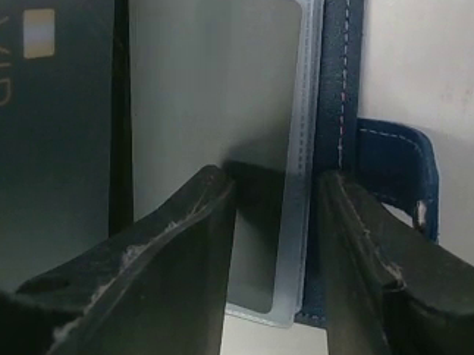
Two claims: the plain grey card at pixel column 214, row 87 is to the left of the dark card marked VIP at pixel column 24, row 132, or the plain grey card at pixel column 214, row 87 is to the right of the dark card marked VIP at pixel column 24, row 132, from the camera's view. Which direction appears in the false claim: left or right?
Left.
If someone pokes the right side of the dark card marked VIP at pixel column 24, row 132 from the camera's perspective, does it slide farther or closer with respect to the plain grey card at pixel column 214, row 87?
Farther.
